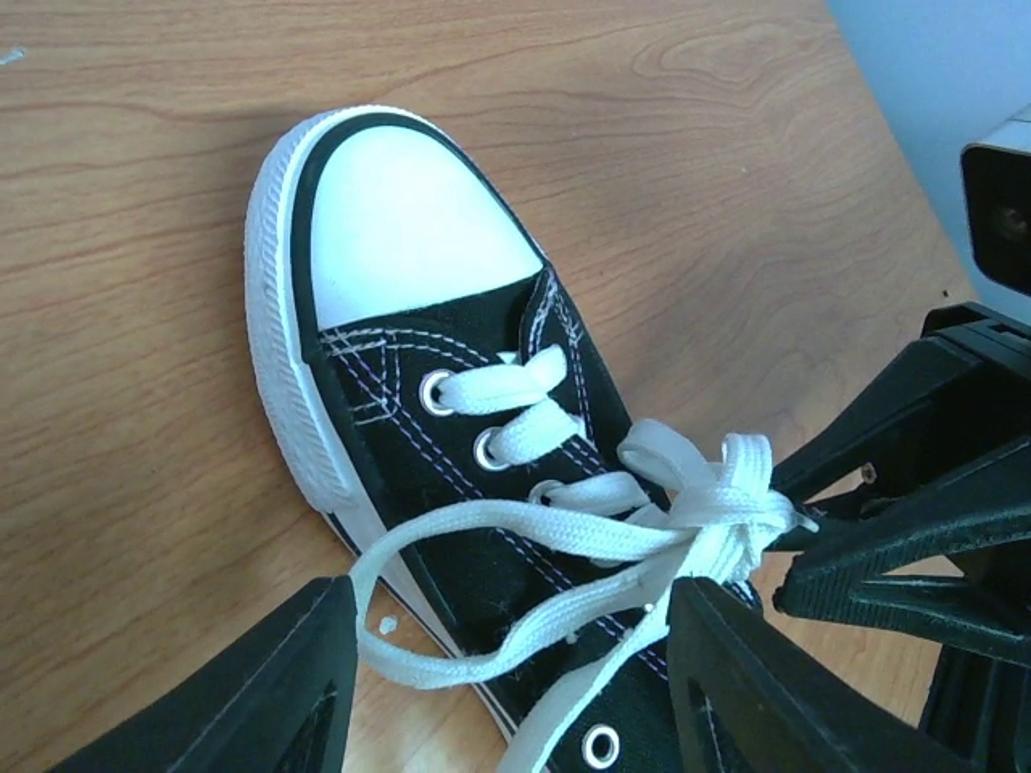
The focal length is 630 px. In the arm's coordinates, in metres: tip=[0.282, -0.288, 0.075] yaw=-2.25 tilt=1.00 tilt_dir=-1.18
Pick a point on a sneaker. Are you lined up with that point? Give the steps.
Sneaker: at (435, 382)
Spot straight below the gripper: (396, 624)
Error right in the picture ≈ -0.001 m
Error up in the picture ≈ 0.046 m
Picture right, in the arm's axes = (cos(yaw), sin(yaw)) = (cos(-2.25), sin(-2.25)) = (-0.628, -0.778)
Picture up, in the arm's axes = (-sin(yaw), cos(yaw)) = (0.778, -0.628)
Move = error right × picture right + error up × picture up = -0.001 × (-0.628, -0.778) + 0.046 × (0.778, -0.628) = (0.036, -0.028) m
Goal = tip + move = (0.282, -0.288) + (0.036, -0.028) = (0.318, -0.316) m
Distance to move = √(0.036² + (-0.028)²) = 0.046 m
Lined up (within 0.02 m)? 0.046 ≥ 0.02, so no
